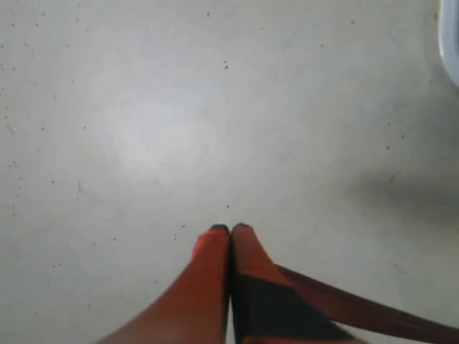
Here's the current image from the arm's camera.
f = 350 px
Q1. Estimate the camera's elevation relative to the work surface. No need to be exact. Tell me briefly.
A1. It's 174 millimetres up.

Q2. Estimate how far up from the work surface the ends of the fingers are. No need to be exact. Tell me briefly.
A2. The tips are 79 millimetres up.

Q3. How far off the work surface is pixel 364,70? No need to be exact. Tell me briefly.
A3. Its height is 0 millimetres.

